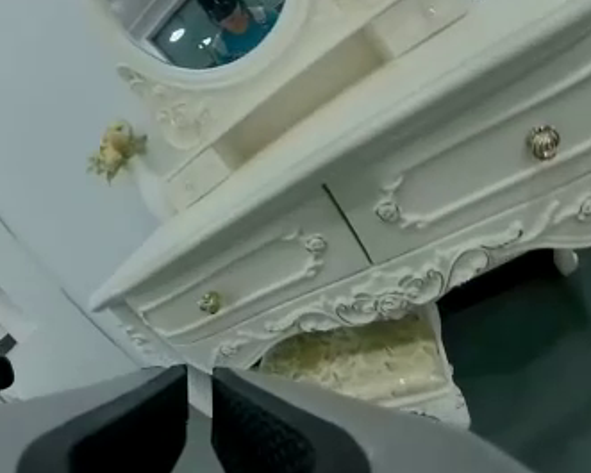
**Question:** Report the depth value at pixel (381,375).
**Answer:** ~40.3 cm

**Question:** please estimate depth for pixel (59,288)
**Answer:** ~106.6 cm

**Question:** What's the range from the camera to pixel (75,320)?
**Answer:** ~109.8 cm

**Question:** Camera-to-pixel (391,231) range?
**Answer:** ~29.9 cm

**Question:** Is it pixel (343,177) or pixel (297,348) that's closer to the camera?
**Answer:** pixel (343,177)

**Question:** What's the depth to pixel (127,36)?
**Answer:** ~50.2 cm

